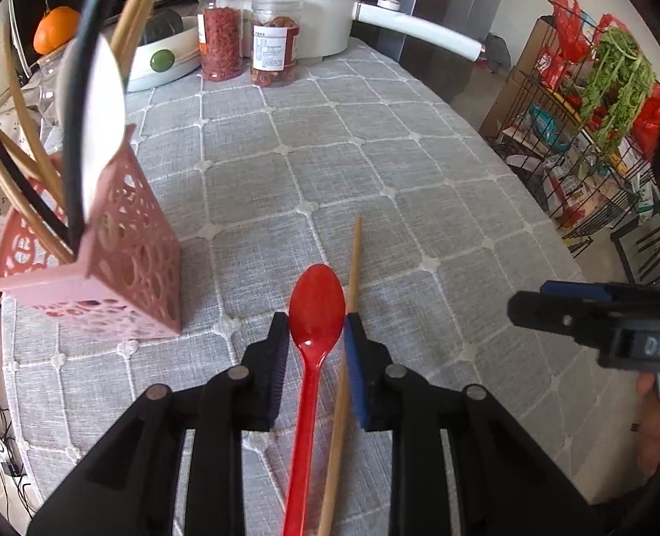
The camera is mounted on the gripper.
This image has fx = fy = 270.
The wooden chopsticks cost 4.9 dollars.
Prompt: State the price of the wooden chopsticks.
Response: 4.9 dollars

Prompt: How far back from the lens is the spot at pixel (161, 61)? Give it in cm.
Response: 18.8cm.

Prompt: What distance separates the red plastic spoon at pixel (316, 302) from the camera? Give it in cm.
Response: 12.4cm.

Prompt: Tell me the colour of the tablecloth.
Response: grey with white lines

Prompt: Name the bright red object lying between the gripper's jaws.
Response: a spoon

Prompt: Report the depth value at the pink perforated utensil holder at pixel (108, 263). Give it in cm.
Response: 7.2cm.

Prompt: Compare the depth of the single wooden chopstick at pixel (353, 263) and the grey checked tablecloth at pixel (371, 162). Which is farther?
Response: The grey checked tablecloth.

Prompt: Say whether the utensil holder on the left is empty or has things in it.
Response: The utensil holder has several utensils standing in it.

